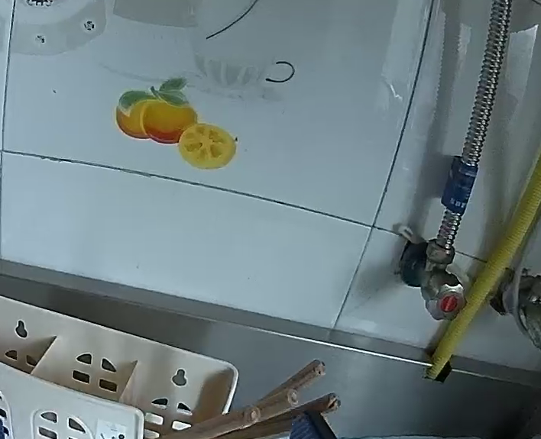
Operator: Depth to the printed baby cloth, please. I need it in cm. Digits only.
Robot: printed baby cloth not found
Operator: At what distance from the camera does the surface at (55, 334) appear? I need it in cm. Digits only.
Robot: 30.1
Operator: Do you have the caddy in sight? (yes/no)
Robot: yes
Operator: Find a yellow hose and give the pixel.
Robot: (535, 191)
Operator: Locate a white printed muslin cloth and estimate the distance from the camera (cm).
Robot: not in the image
